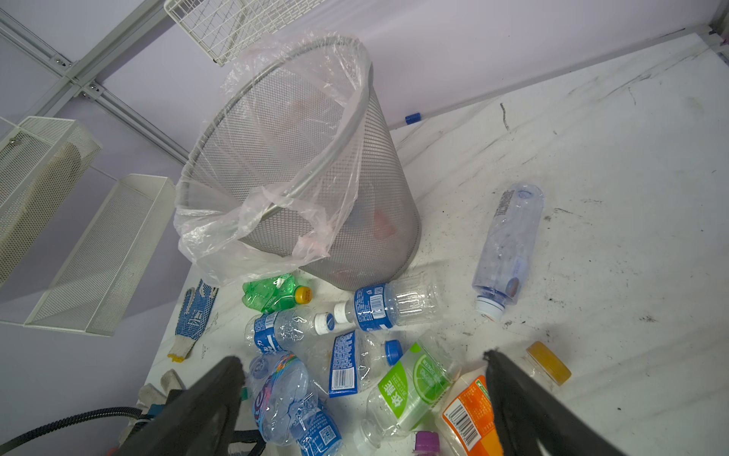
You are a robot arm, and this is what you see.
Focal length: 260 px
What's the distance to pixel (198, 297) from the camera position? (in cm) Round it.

roughly 64 cm

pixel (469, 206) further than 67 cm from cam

no

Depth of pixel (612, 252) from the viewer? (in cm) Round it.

roughly 32 cm

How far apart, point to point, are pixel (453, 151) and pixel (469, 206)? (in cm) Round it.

roughly 13 cm

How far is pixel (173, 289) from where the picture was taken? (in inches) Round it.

roughly 28 in

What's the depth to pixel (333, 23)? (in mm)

roughly 472 mm

